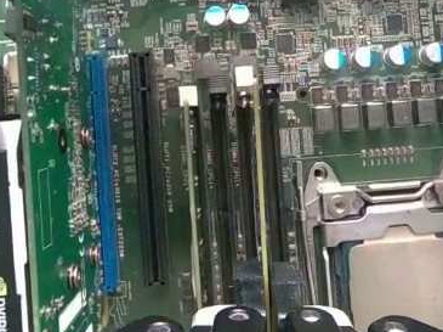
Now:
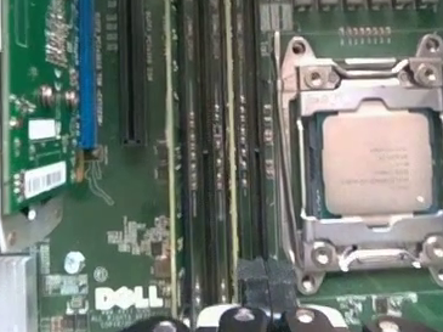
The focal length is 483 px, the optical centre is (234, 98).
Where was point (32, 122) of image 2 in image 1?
[61, 316]
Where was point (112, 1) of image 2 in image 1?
[128, 133]
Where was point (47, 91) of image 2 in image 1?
[74, 272]
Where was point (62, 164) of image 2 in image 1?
[89, 327]
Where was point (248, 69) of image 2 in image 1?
[270, 199]
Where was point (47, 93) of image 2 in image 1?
[74, 273]
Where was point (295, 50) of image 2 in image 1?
[317, 174]
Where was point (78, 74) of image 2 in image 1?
[98, 220]
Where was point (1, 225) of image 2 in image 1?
out of view
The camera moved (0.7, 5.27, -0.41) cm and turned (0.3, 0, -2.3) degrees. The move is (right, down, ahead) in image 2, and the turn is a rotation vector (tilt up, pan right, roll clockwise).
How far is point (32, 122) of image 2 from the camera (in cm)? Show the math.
Same point in image 1: (61, 316)
Lens distortion: small
Corrected for the turn = (61, 316) rotated by (-0.3, 0, 2.3) degrees = (52, 312)
Parallax in y = 312 - 122 = 190 px
Pixels from centre = 312 - 98 = 214 px
Depth = (focal length * move down - pixels from centre * move ahead) / parallax = (483 * 5.27 - 214 * (-0.41)) / 190 = (2545.41 - (-87.74)) / 190 = 2633.15 / 190 = 13.9 cm
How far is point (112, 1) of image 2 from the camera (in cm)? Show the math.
Same point in image 1: (128, 133)
Lens distortion: small
Corrected for the turn = (128, 133) rotated by (-0.3, 0, 2.3) degrees = (127, 131)
Parallax in y = 131 - 1 = 130 px
Pixels from centre = 131 - 98 = 33 px
Depth = (focal length * move down - pixels from centre * move ahead) / parallax = (483 * 5.27 - 33 * (-0.41)) / 130 = (2545.41 - (-13.53)) / 130 = 2558.94 / 130 = 19.7 cm
